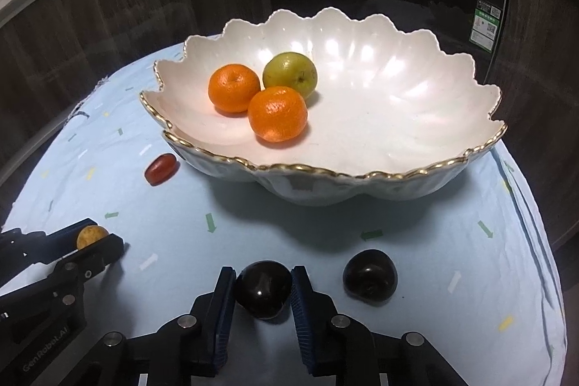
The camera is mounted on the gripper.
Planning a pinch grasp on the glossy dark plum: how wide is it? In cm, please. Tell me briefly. roughly 2.5 cm
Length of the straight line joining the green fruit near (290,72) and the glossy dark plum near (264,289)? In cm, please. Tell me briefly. Around 16.2 cm.
